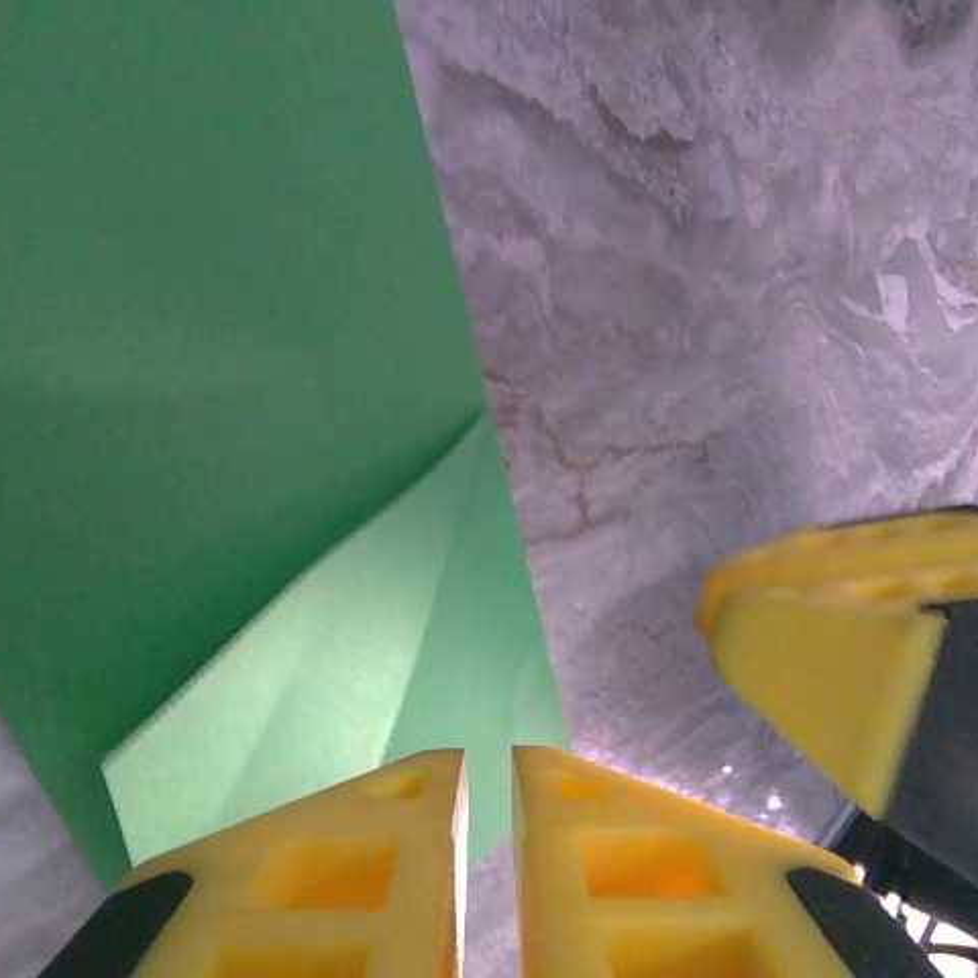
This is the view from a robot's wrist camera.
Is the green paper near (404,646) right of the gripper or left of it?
Left for the green paper near (404,646).
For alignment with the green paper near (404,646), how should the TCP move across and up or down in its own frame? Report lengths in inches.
The gripper should go 1 inch left and 1 inch down.
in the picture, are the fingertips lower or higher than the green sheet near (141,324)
The fingertips are lower in the picture.
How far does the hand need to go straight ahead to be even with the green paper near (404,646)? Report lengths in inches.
About 2 inches.
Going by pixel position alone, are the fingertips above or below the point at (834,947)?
In the image, the fingertips are above the point at (834,947).
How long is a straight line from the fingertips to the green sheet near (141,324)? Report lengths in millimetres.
It measures 78 millimetres.
